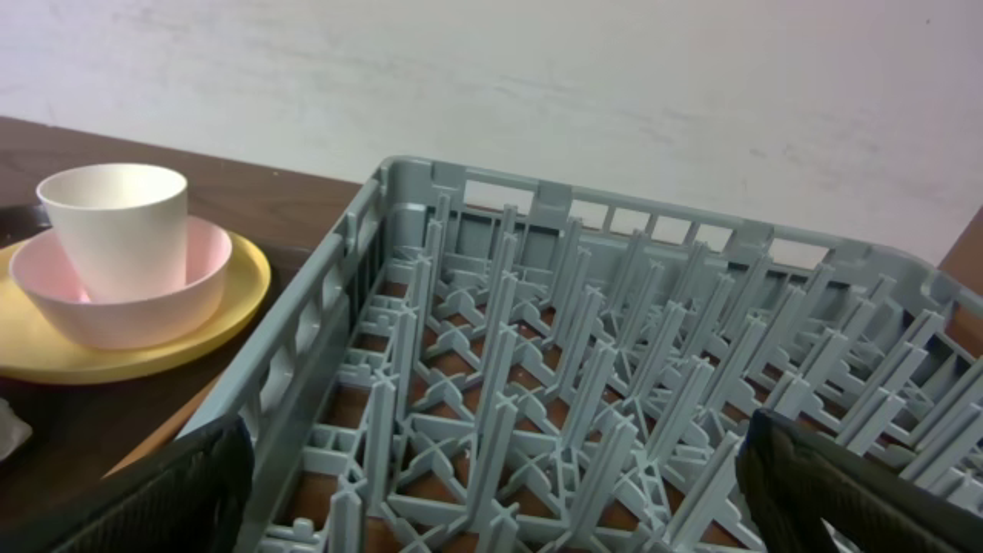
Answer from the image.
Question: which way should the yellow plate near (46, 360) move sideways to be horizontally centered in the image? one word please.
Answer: right

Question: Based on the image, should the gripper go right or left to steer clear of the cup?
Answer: right

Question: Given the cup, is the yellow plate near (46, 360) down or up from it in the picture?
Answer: down

